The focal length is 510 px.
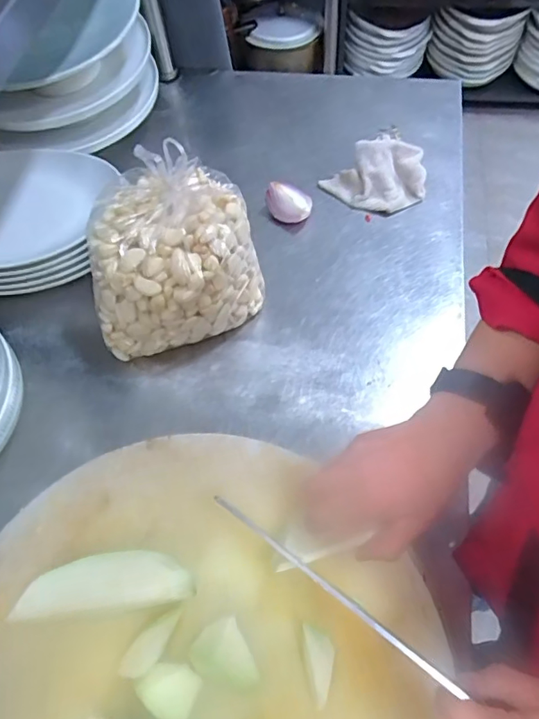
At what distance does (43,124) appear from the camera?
0.706 m

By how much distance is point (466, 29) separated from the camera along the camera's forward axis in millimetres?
1906

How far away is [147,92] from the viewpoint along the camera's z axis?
0.808m

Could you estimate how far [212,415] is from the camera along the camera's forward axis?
62.4 cm

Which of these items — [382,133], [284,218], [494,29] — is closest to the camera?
[284,218]

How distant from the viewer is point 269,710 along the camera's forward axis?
389mm

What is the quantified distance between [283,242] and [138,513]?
0.436 metres

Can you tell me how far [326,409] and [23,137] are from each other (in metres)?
0.569

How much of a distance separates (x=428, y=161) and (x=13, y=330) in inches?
26.06

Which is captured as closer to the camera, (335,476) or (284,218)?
(335,476)

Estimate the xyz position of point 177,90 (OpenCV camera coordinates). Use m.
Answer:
(-0.168, -0.491, 0.936)

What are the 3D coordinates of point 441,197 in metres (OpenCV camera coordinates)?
(0.255, -0.240, 0.758)

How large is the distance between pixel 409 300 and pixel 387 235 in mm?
115

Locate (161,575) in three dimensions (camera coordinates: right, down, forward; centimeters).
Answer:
(-8.8, 17.5, 41.6)

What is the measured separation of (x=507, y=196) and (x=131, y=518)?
6.543 feet

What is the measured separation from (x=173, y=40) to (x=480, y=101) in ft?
5.424

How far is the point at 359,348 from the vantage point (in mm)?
636

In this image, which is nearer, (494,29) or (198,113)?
(198,113)

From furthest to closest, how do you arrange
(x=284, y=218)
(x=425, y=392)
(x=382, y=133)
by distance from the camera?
(x=382, y=133) → (x=284, y=218) → (x=425, y=392)

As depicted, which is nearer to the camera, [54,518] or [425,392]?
[54,518]

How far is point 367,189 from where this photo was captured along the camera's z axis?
2.444 ft

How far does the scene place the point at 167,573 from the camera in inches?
16.40

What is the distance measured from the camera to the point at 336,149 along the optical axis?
0.835m
